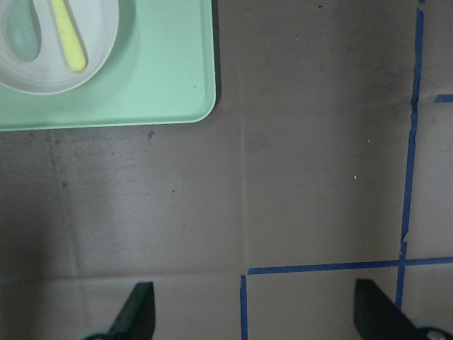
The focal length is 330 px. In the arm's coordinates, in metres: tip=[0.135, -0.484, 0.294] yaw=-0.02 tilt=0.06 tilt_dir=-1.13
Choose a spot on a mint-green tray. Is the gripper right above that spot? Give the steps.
Mint-green tray: at (156, 79)
Going straight down, the gripper lands at: (232, 180)
Gap right in the image: about -0.095 m
Gap up in the image: about 0.134 m
Image right, in the arm's axes = (cos(yaw), sin(yaw)) = (cos(-0.02), sin(-0.02)) = (1.000, -0.020)
Image up, in the arm's axes = (-sin(yaw), cos(yaw)) = (0.020, 1.000)
Move = gap right * image right + gap up * image up = -0.095 * (1.000, -0.020) + 0.134 * (0.020, 1.000) = (-0.092, 0.136) m
Goal = tip + move = (0.135, -0.484) + (-0.092, 0.136) = (0.043, -0.348) m
Distance to move = sqrt((-0.092)^2 + 0.136^2) = 0.164 m
Lined up (within 0.02 m)? 0.164 >= 0.02, so no
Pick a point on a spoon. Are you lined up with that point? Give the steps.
Spoon: at (24, 30)
Going straight down, the gripper lands at: (232, 180)
Gap right in the image: about -0.251 m
Gap up in the image: about 0.196 m
Image right, in the arm's axes = (cos(yaw), sin(yaw)) = (cos(-0.02), sin(-0.02)) = (1.000, -0.020)
Image up, in the arm's axes = (-sin(yaw), cos(yaw)) = (0.020, 1.000)
Move = gap right * image right + gap up * image up = -0.251 * (1.000, -0.020) + 0.196 * (0.020, 1.000) = (-0.247, 0.201) m
Goal = tip + move = (0.135, -0.484) + (-0.247, 0.201) = (-0.112, -0.283) m
Distance to move = sqrt((-0.247)^2 + 0.201^2) = 0.318 m
Lined up (within 0.02 m)? 0.318 >= 0.02, so no
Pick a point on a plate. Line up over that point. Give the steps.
Plate: at (46, 76)
Going straight down, the gripper lands at: (232, 180)
Gap right in the image: about -0.233 m
Gap up in the image: about 0.141 m
Image right, in the arm's axes = (cos(yaw), sin(yaw)) = (cos(-0.02), sin(-0.02)) = (1.000, -0.020)
Image up, in the arm's axes = (-sin(yaw), cos(yaw)) = (0.020, 1.000)
Move = gap right * image right + gap up * image up = -0.233 * (1.000, -0.020) + 0.141 * (0.020, 1.000) = (-0.230, 0.146) m
Goal = tip + move = (0.135, -0.484) + (-0.230, 0.146) = (-0.095, -0.338) m
Distance to move = sqrt((-0.230)^2 + 0.146^2) = 0.272 m
Lined up already (within 0.02 m)? 0.272 >= 0.02, so no
